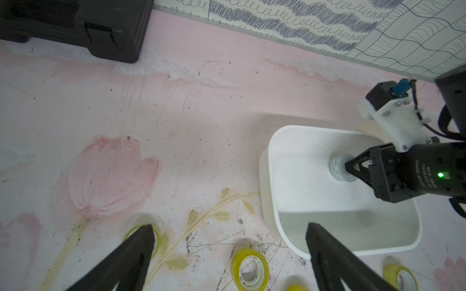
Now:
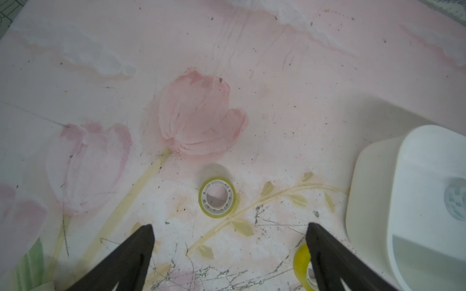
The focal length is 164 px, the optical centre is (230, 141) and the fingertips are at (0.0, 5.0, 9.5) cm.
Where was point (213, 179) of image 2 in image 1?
[135, 229]
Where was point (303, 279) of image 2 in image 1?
[240, 285]
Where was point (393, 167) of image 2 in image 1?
[268, 164]
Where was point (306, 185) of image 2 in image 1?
[225, 200]
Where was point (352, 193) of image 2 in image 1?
[261, 192]
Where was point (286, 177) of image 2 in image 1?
[207, 200]
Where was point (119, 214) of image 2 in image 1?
out of view
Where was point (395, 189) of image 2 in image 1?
[272, 180]
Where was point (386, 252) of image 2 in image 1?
[278, 231]
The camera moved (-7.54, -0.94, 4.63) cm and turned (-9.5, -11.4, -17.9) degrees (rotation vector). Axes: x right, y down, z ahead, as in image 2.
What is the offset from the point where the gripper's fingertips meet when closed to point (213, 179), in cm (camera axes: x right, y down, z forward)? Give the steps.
Match in image 1: (135, 229)
Lens distortion: small
Without the rotation = (135, 229) rotated by (9.5, 11.4, 17.9) degrees = (163, 167)
Parallax in x = 163 − 213 = -50 px
Pixels from centre = 163 − 230 = -67 px
Depth = (focal length × move right − pixels from centre × move ahead) ÷ parallax = (164 × (-7.54) − (-67) × 4.63) ÷ (-50) = (-1236.56 − (-310.21)) ÷ (-50) = -926.35 ÷ (-50) = 18.5 cm
Right of the camera ≈ -1.9 cm
Down from the camera ≈ 4.0 cm
From the fingertips = (right, down, depth) − fingertips = (-1.9, 4.0, 18.5) − (0.0, 5.0, 9.5) = (-1.9, -1.0, 9.0) cm
Between the fingers? no
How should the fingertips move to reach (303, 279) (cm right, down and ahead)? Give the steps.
Match in image 1: (240, 285)
Lens distortion: small
Without the rotation = (240, 285) rotated by (9.5, 11.4, 17.9) degrees = (233, 245)
Parallax in x = 233 − 303 = -70 px
Pixels from centre = 233 − 230 = 3 px
Depth = (focal length × move right − pixels from centre × move ahead) ÷ parallax = (164 × (-7.54) − 3 × 4.63) ÷ (-70) = (-1236.56 − 13.89) ÷ (-70) = -1250.45 ÷ (-70) = 17.9 cm
Right of the camera ≈ 8.1 cm
Down from the camera ≈ 14.2 cm
From the fingertips = (right, down, depth) − fingertips = (8.1, 14.2, 17.9) − (0.0, 5.0, 9.5) = (8.1, 9.2, 8.4) cm
Between the fingers? no
